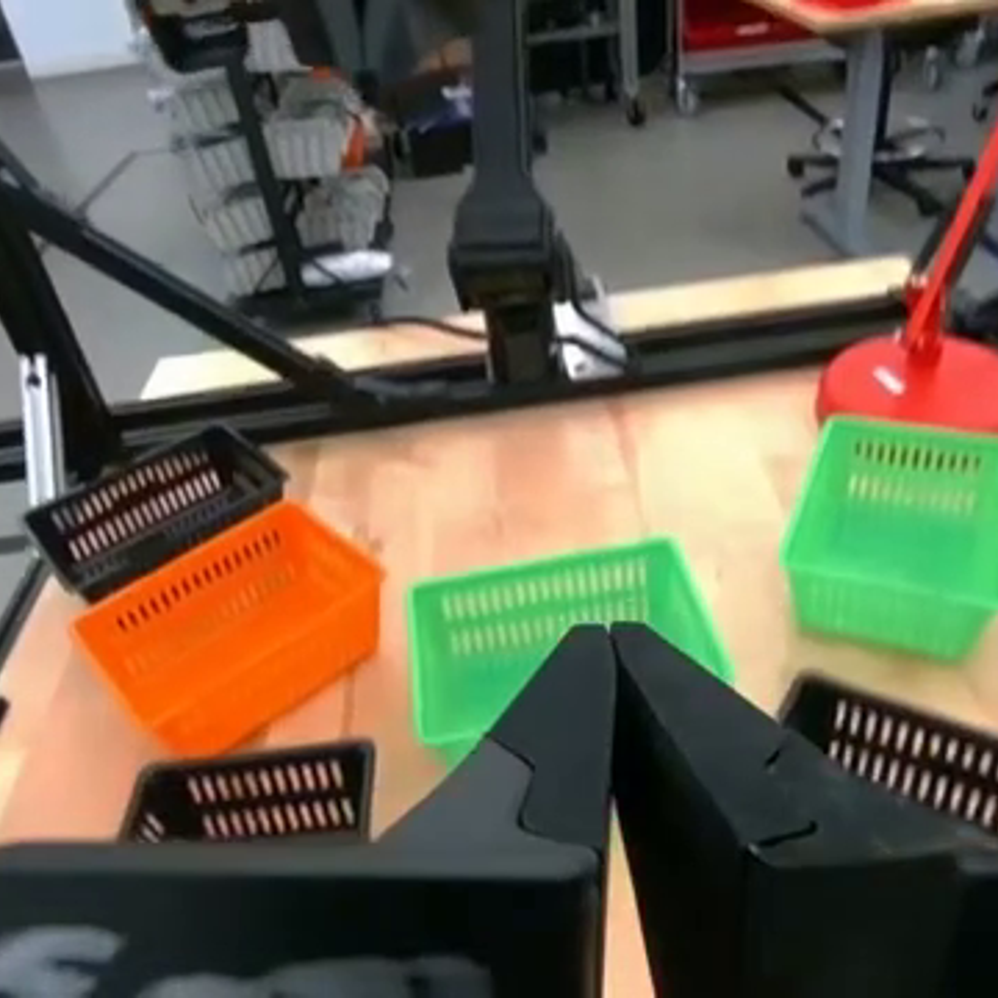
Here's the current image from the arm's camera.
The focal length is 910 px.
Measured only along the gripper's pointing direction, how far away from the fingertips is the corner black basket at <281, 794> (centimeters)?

approx. 24.8cm

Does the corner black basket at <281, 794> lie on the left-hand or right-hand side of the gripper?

left

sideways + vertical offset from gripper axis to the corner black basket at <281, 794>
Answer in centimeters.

left: 11.9cm, then down: 21.6cm

